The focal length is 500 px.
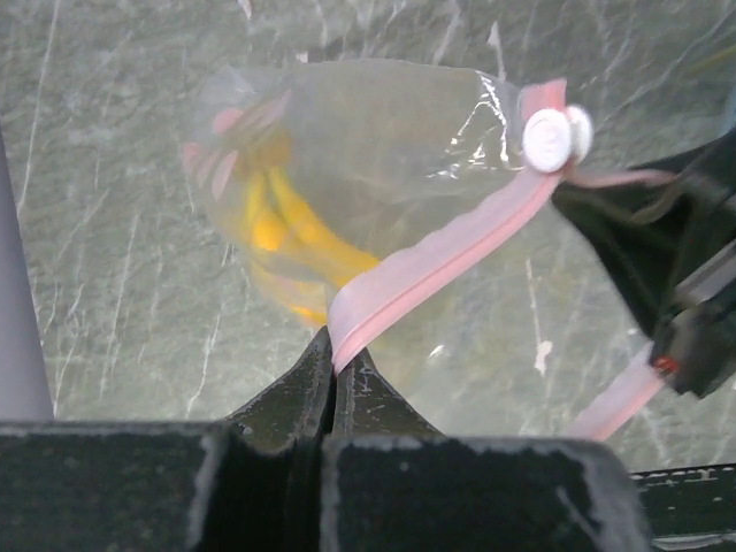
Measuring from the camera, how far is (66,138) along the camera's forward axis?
19.60 inches

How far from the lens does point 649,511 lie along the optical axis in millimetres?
462

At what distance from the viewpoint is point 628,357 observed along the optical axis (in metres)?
0.46

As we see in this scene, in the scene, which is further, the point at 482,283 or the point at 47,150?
the point at 47,150

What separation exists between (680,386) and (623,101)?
14.12 inches

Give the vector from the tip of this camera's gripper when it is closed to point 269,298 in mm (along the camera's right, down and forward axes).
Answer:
(-88, 3, 334)

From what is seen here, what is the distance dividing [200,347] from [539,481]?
503 millimetres

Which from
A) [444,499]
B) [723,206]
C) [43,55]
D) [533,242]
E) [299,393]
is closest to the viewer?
[444,499]

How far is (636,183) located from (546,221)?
296 mm

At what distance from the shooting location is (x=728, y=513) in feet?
1.49

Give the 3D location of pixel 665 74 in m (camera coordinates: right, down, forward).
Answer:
(0.264, -0.179, 0.440)

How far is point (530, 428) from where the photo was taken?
18.52 inches

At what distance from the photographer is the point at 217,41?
1.564ft

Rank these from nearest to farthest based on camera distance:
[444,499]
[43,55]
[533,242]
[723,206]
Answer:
[444,499] → [723,206] → [533,242] → [43,55]

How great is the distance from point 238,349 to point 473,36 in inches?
14.61

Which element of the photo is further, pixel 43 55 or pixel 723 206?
pixel 43 55

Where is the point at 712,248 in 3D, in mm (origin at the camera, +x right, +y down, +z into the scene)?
(90, -7, 130)

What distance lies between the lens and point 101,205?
0.50 meters

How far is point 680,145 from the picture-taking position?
17.42 inches

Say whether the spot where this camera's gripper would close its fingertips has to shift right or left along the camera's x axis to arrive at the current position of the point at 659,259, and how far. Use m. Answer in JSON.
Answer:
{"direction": "right", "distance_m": 0.108}

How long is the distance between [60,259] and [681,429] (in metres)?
0.63

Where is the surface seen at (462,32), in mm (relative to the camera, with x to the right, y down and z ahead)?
(87, -223, 455)

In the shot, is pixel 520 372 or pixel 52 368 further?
pixel 52 368

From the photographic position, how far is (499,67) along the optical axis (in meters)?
0.45

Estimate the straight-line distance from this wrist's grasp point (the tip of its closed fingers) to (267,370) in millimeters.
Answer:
364

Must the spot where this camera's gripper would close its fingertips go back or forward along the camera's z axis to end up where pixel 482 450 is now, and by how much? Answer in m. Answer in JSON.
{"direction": "back", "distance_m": 0.116}

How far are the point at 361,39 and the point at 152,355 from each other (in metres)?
0.37
